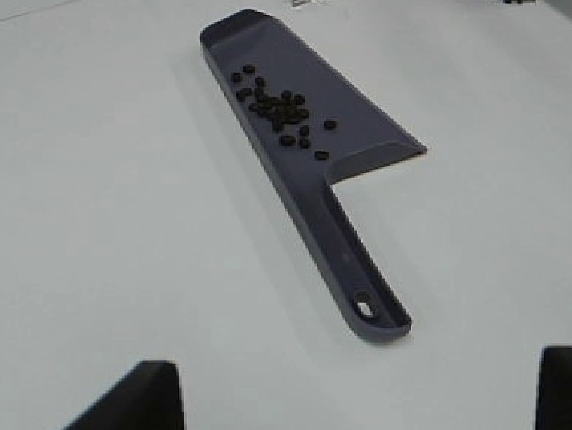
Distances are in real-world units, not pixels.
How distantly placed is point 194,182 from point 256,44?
0.465ft

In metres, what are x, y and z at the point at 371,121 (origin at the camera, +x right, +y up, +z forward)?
(0.059, 0.065, 0.510)

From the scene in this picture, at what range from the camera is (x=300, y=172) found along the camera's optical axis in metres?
0.482

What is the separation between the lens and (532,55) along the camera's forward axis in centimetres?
55.9

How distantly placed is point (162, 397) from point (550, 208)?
396mm

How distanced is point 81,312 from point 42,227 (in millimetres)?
73

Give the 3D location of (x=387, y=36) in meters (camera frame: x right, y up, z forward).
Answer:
(0.081, 0.143, 0.584)

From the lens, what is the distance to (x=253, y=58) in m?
0.562

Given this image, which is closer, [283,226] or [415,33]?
[283,226]

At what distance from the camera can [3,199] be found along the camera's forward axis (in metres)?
0.492

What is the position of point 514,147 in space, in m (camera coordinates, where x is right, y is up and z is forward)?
(0.157, 0.047, 0.495)

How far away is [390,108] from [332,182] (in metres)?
0.088

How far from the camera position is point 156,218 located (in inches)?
18.63

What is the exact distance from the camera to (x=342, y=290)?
0.409 metres

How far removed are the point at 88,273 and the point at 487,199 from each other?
0.250m

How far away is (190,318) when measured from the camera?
42.3 cm

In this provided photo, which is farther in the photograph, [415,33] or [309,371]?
[415,33]

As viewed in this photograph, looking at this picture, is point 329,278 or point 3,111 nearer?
point 329,278

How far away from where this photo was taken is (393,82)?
547 mm

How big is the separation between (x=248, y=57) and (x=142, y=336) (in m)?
0.242

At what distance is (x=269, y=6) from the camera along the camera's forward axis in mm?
619
